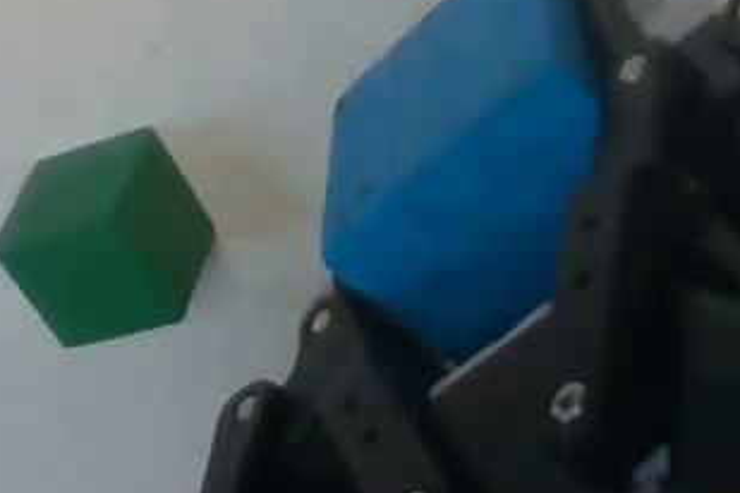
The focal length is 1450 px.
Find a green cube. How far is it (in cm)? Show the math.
Pixel: (104, 240)
Opposite edges: (24, 294), (189, 191)
Size in the image = √((189 - 24)² + (294 - 191)²) = 195 px
True size ≈ 6.7 cm
Depth = focal length · true size / size in the image = 1450 · 6.7 / 195 = 49.8 cm
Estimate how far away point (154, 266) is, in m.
0.480
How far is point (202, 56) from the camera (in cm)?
47.5
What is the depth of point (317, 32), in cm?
46.0
